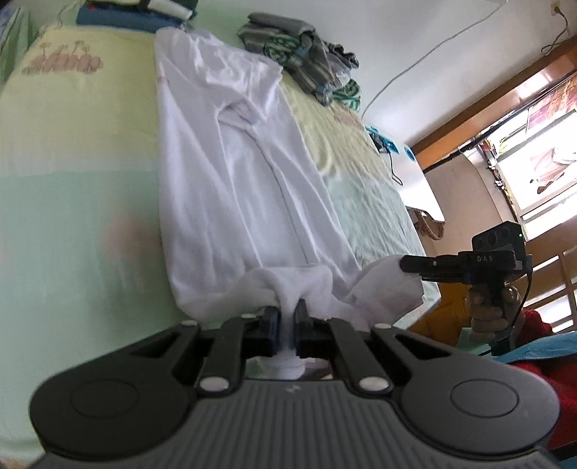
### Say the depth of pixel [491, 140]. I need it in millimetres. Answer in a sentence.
From the lens, pixel [491, 140] is about 1630mm away.

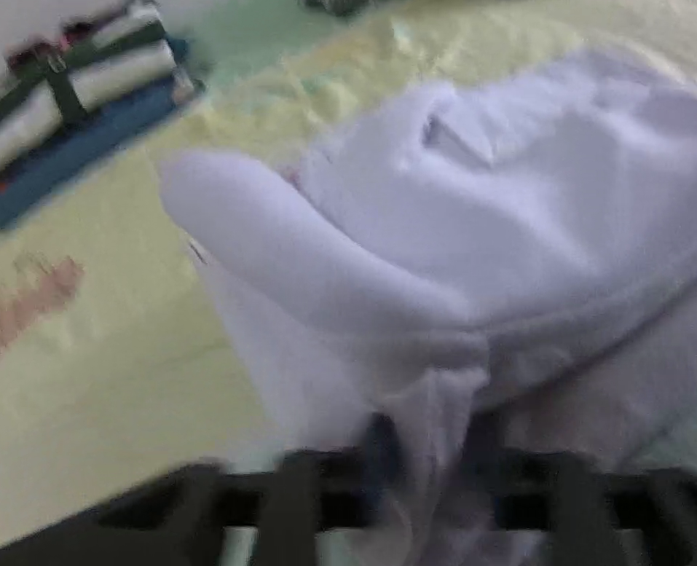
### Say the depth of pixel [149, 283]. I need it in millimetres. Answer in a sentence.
From the lens, pixel [149, 283] is about 303mm away.

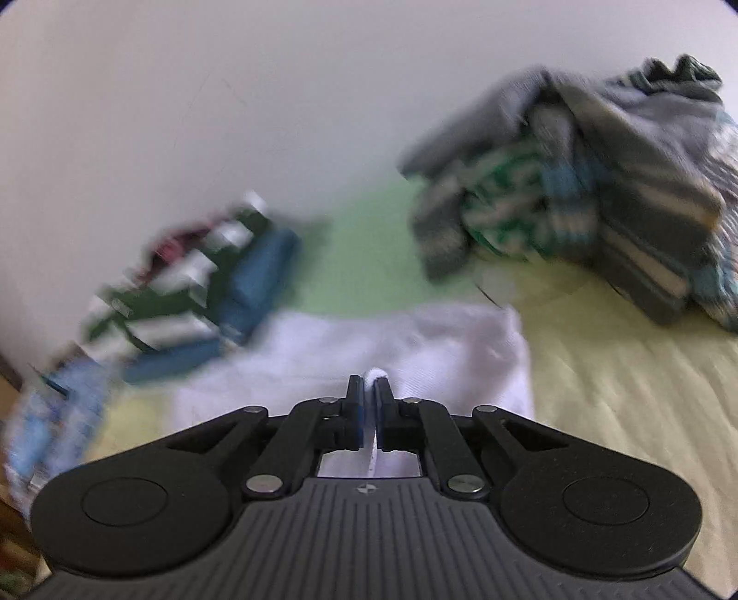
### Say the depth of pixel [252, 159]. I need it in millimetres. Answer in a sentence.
From the lens, pixel [252, 159] is about 393mm away.

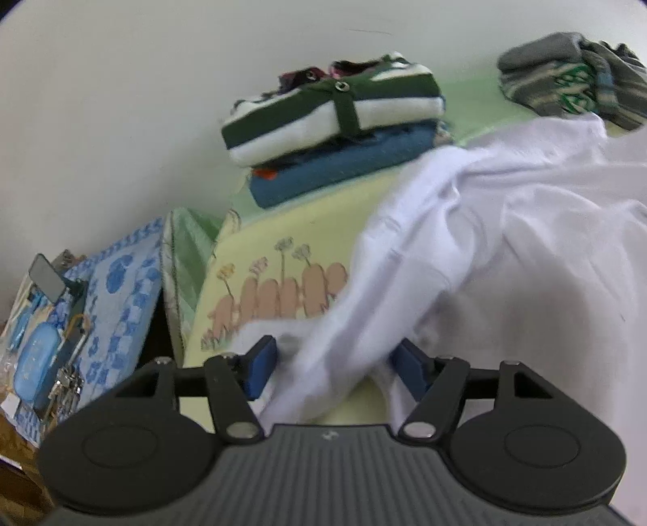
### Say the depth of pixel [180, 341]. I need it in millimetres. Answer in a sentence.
From the lens, pixel [180, 341] is about 366mm away.

